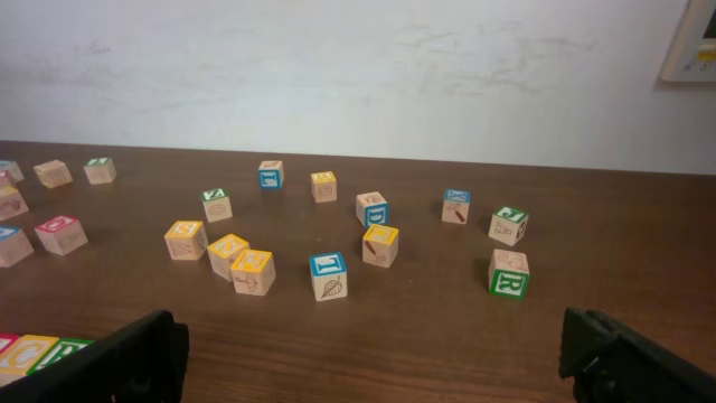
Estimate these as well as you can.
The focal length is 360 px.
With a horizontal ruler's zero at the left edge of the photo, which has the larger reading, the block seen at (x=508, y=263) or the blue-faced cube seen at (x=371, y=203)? the block
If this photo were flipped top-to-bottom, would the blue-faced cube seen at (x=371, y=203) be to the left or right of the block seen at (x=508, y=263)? left
